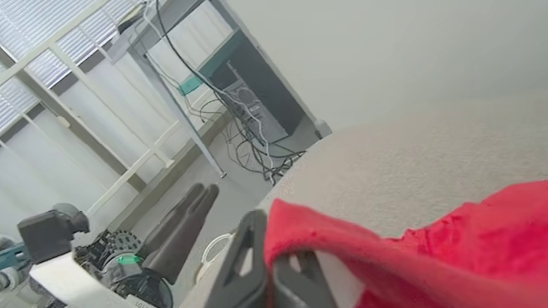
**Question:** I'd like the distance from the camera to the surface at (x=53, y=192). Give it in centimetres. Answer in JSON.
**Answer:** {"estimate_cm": 228.9}

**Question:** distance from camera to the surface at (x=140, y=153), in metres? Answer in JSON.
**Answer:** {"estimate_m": 2.546}

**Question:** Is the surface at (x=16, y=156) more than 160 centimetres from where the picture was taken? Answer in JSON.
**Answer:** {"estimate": true}

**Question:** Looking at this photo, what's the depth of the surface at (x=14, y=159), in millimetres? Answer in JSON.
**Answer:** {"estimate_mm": 2210}

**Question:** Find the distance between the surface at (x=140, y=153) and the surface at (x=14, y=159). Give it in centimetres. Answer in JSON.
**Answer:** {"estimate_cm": 68.0}

